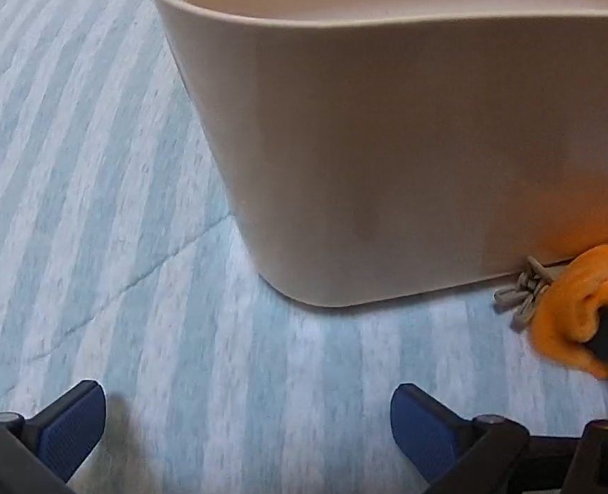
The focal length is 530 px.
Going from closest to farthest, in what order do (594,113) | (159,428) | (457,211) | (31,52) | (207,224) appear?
(594,113)
(457,211)
(159,428)
(207,224)
(31,52)

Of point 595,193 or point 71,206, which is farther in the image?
point 71,206

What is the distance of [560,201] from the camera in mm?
137

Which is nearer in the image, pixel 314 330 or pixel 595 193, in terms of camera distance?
pixel 595 193

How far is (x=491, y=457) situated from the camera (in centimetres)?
8.2

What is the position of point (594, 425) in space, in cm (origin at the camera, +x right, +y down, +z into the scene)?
(6.0, 3.5, 9.0)

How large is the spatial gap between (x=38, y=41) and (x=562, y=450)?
334 mm

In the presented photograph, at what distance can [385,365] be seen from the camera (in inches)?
6.52

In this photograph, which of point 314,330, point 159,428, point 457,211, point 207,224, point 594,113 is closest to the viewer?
point 594,113

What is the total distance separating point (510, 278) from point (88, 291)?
155mm

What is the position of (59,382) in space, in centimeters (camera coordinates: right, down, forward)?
(-8.4, 4.7, 16.2)

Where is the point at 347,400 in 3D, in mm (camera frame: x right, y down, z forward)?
(14, 48, 160)

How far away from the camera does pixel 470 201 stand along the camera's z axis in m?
0.129

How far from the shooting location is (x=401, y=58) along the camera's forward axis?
8.6cm

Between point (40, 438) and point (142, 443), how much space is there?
5.8cm

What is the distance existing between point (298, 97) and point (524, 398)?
4.84 inches

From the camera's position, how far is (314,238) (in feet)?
0.451

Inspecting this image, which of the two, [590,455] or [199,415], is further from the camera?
[199,415]

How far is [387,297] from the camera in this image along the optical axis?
17.2 cm

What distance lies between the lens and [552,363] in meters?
0.163

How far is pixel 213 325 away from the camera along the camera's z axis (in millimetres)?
175

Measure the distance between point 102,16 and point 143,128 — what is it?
12.1 centimetres

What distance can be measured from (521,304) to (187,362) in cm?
11.7
